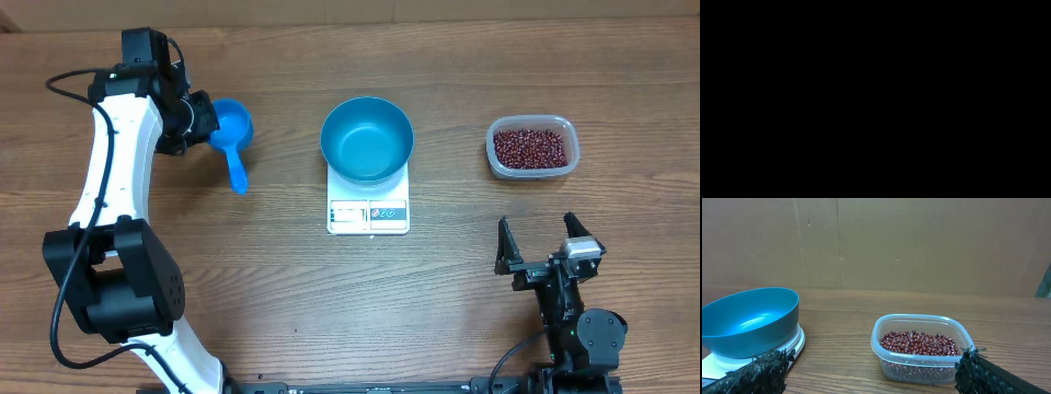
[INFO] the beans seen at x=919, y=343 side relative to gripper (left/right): right
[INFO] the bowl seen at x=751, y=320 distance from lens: 37.6 cm
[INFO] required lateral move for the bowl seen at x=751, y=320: left
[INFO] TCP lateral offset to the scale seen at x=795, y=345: 15.3 cm left
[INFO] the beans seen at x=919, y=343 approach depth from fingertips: 17.6 cm
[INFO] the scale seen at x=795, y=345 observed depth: 33.8 cm
